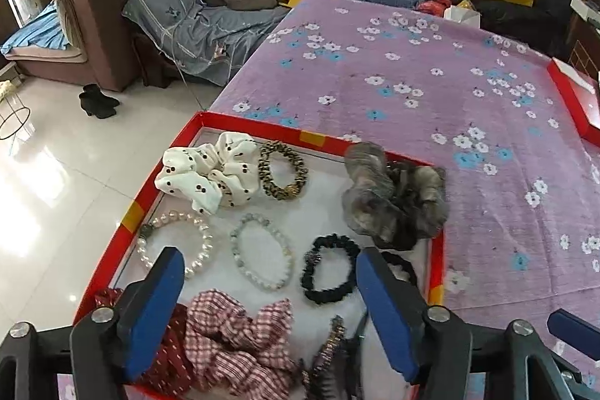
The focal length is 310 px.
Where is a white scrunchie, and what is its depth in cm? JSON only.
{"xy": [216, 176], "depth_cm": 27.2}
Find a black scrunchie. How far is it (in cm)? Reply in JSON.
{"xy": [333, 295], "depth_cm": 22.7}
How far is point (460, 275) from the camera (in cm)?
23.7
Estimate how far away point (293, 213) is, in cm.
27.8
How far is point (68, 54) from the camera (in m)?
1.531
